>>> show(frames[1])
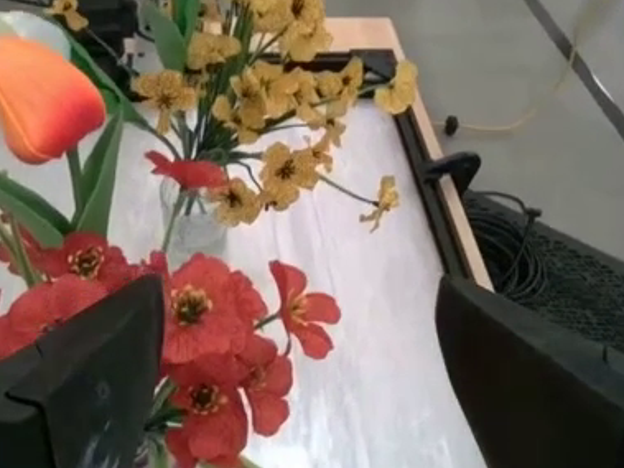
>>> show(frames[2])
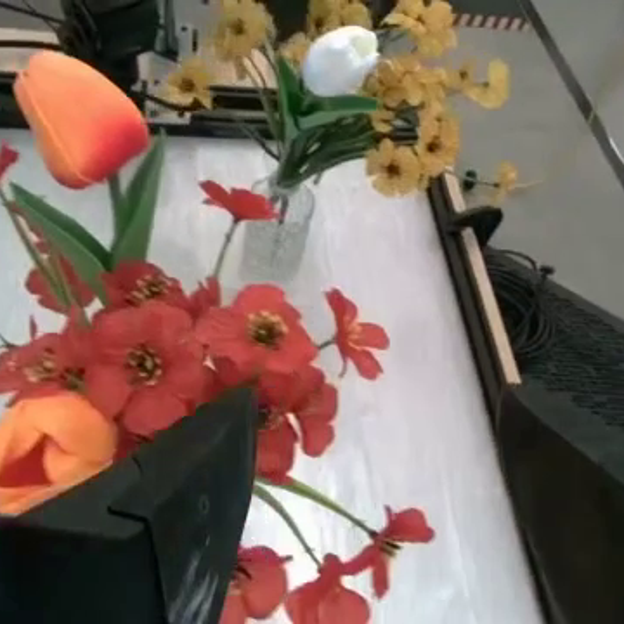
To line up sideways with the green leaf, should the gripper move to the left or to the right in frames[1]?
left
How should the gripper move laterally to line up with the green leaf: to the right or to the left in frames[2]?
left
